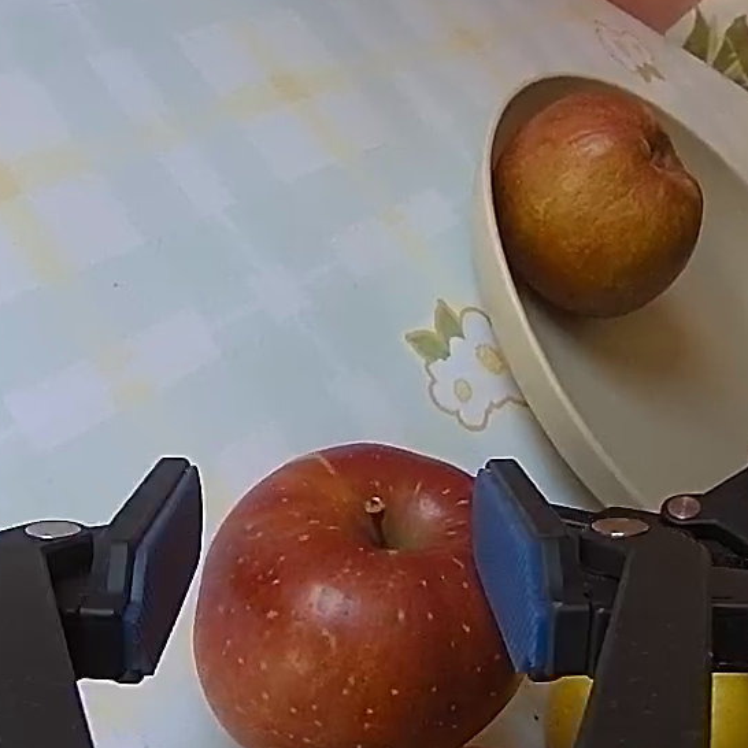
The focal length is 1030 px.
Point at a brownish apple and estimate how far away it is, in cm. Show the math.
Pixel: (599, 208)
Endpoints: (537, 110), (647, 301)
Span in the image = √((647 − 537)² + (301 − 110)²) = 220 px
Physical span ≈ 6.5 cm
Depth = focal length × physical span ÷ span in the image = 1030 × 6.5 ÷ 220 = 30.4 cm
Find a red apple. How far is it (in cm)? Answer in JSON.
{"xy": [348, 641], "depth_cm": 13.7}
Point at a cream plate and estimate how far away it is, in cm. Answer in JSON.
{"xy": [652, 400], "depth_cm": 31.6}
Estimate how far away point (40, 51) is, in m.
0.257
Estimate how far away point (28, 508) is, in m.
0.190
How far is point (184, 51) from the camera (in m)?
0.289
